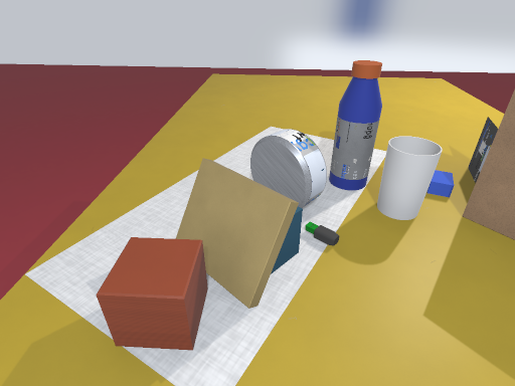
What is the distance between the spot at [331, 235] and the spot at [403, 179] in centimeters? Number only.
9.4
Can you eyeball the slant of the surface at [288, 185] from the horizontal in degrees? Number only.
90
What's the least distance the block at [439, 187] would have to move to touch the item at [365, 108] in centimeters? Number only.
7.1
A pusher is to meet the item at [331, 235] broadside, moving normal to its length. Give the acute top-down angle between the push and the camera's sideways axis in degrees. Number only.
48
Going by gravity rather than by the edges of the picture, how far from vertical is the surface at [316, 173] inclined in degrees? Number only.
18
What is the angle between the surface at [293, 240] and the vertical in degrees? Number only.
0
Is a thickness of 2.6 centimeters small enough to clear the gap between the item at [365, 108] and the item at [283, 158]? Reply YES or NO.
YES.
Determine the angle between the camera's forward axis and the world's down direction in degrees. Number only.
58
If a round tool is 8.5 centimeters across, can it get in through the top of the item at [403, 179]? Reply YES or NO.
NO.
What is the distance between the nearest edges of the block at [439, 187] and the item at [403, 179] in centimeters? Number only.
3.7
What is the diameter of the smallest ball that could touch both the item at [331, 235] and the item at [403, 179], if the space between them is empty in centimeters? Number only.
7.6
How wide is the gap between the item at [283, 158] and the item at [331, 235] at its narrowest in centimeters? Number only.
1.7
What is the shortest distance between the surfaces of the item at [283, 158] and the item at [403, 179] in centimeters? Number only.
6.2
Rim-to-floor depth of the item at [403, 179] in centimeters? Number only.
7.0
